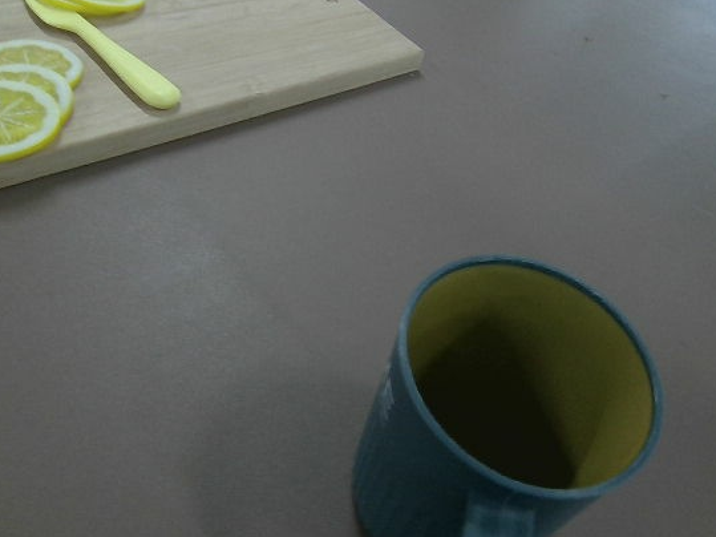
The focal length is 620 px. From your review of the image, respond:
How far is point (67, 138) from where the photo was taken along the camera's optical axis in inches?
12.77

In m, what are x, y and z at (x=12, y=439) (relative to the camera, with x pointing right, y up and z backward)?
(-0.130, -0.064, -0.237)

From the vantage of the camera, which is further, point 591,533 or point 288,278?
point 288,278

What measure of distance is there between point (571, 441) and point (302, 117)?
0.267 meters

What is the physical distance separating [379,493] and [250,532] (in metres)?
0.054

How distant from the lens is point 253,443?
25.3 cm

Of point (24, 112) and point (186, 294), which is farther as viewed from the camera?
point (24, 112)

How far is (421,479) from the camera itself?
181 millimetres

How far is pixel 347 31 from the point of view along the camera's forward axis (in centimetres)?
45.7

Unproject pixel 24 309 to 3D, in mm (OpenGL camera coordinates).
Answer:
(-146, -18, -275)

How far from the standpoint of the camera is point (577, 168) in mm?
423

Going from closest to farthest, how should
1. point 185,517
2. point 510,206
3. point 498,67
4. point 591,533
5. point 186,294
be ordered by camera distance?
point 185,517 < point 591,533 < point 186,294 < point 510,206 < point 498,67

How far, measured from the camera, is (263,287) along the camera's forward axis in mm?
306

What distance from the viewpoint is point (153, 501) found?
0.759ft

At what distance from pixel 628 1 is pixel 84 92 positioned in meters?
0.565

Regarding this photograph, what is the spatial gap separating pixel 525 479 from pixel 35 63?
0.340 meters

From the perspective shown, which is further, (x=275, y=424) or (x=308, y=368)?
(x=308, y=368)

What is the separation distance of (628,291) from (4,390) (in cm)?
31.4

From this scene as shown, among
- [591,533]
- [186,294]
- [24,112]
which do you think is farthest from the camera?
[24,112]

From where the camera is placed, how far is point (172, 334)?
10.99 inches

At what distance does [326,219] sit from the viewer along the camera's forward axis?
0.345 m

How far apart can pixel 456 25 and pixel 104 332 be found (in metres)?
0.403

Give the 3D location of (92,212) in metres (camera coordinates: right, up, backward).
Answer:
(-0.135, 0.029, -0.318)
